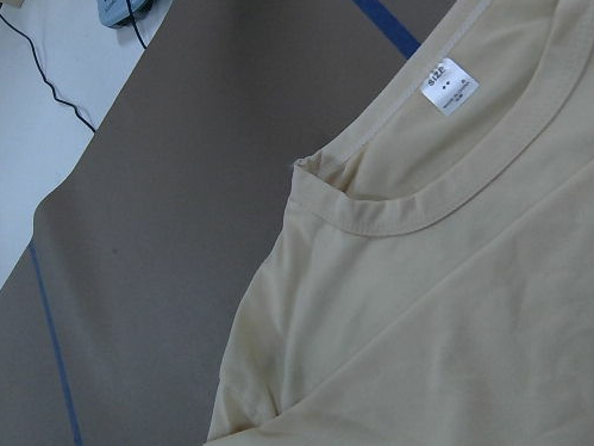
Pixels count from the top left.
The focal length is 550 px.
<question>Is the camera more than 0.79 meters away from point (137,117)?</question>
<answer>No.</answer>
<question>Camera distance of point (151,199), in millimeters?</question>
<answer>430 millimeters.</answer>
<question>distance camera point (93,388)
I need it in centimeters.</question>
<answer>45.4 centimeters.</answer>
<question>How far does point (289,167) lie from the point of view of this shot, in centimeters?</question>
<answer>33.2 centimeters.</answer>
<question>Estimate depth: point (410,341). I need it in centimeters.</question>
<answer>26.0 centimeters.</answer>
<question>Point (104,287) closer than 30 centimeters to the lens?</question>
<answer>No.</answer>
